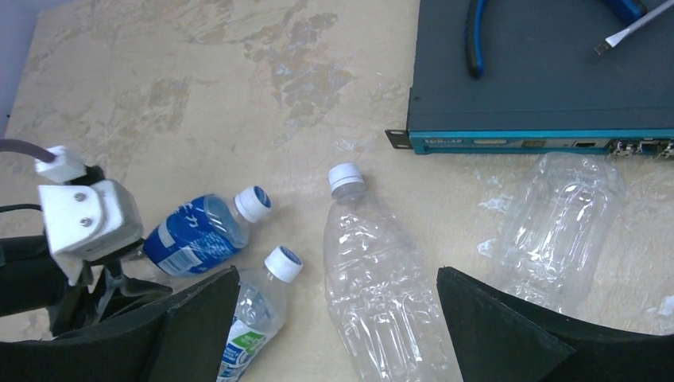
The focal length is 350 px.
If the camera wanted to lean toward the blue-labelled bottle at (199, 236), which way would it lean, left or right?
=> Left.
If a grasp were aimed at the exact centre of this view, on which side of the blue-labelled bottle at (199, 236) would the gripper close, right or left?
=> Right.
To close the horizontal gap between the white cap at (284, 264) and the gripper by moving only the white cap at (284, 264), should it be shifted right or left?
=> Right.
